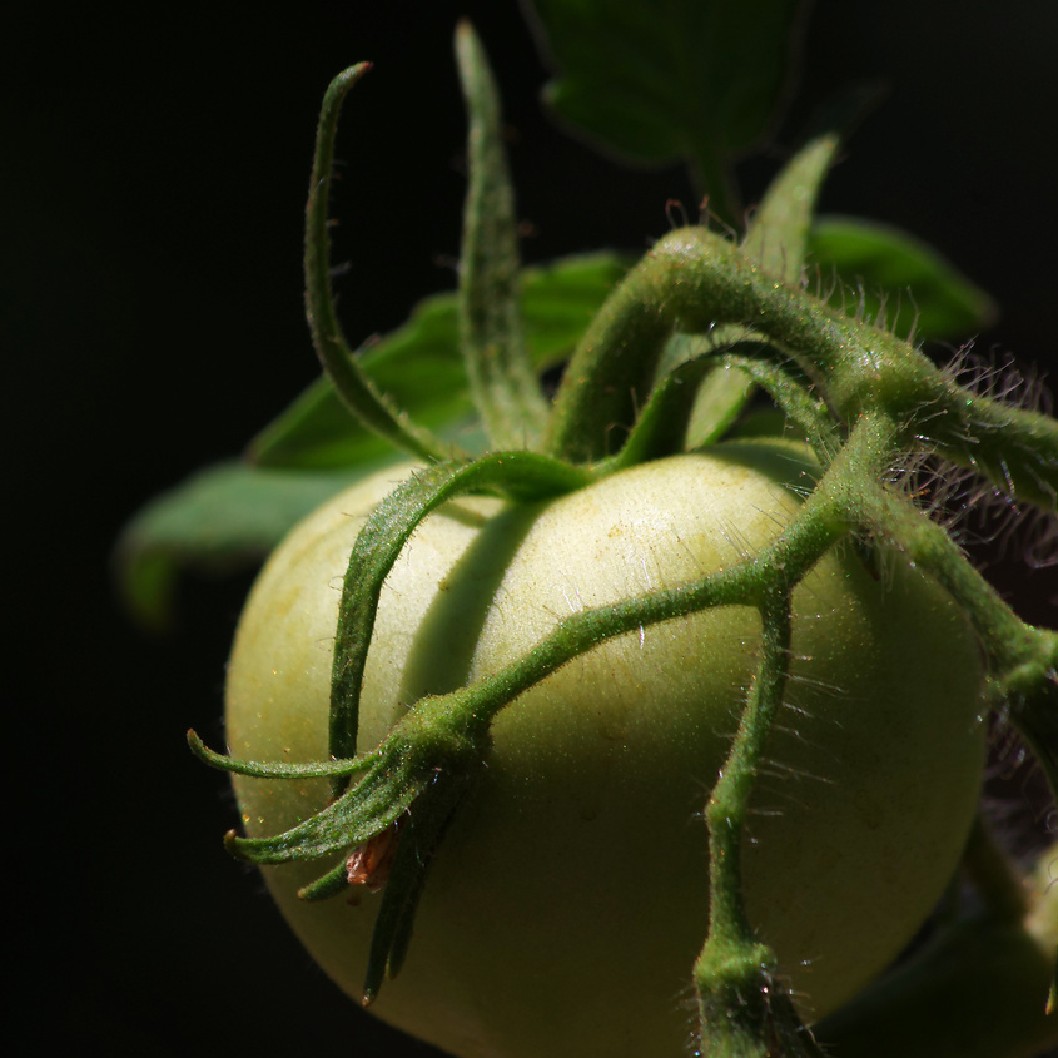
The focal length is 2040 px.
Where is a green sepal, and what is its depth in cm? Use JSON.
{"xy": [492, 272], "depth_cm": 13.3}
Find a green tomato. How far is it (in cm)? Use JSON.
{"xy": [622, 760], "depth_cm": 10.6}
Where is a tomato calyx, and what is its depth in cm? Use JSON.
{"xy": [377, 818], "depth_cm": 10.0}
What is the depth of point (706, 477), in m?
0.11
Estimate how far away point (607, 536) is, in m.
0.11
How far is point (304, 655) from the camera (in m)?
0.11
